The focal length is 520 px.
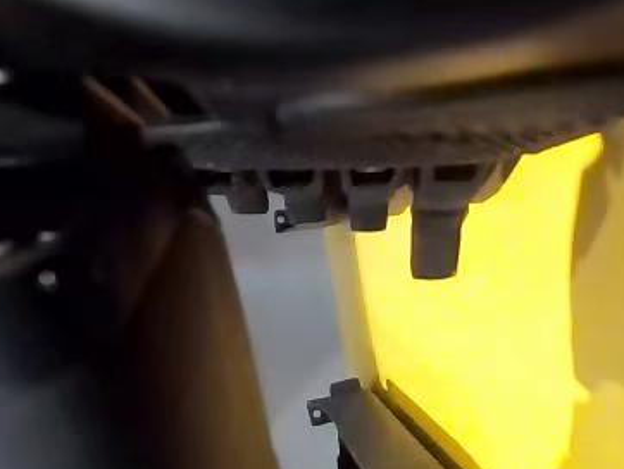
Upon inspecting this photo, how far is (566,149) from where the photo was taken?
11.9 centimetres

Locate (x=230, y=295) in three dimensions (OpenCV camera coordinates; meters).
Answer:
(-0.011, 0.008, 0.071)

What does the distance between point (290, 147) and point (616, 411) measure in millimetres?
96

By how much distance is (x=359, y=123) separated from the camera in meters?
0.061

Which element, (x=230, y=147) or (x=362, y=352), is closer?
(x=230, y=147)

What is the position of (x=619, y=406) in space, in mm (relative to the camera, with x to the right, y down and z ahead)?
(65, 37, 113)

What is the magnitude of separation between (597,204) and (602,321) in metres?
0.025

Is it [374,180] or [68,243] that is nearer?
[68,243]

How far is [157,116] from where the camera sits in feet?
0.198

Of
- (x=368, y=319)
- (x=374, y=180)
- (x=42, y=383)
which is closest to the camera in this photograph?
(x=42, y=383)

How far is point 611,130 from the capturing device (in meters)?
0.101

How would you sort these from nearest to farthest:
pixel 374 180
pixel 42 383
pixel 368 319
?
pixel 42 383
pixel 374 180
pixel 368 319

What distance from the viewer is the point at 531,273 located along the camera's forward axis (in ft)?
0.444

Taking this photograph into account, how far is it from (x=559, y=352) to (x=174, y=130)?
10.9cm

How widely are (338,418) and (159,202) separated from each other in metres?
0.221

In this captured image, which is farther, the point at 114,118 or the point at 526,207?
the point at 526,207

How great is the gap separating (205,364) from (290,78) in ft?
0.112

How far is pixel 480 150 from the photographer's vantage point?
0.072 metres

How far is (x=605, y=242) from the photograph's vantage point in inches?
4.27

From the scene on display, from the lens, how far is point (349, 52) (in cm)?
5.2

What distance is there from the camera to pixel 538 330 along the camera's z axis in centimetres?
13.6

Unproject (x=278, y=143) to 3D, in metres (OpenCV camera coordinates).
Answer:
(-0.004, -0.012, 0.067)

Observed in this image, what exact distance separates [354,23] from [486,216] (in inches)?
4.48
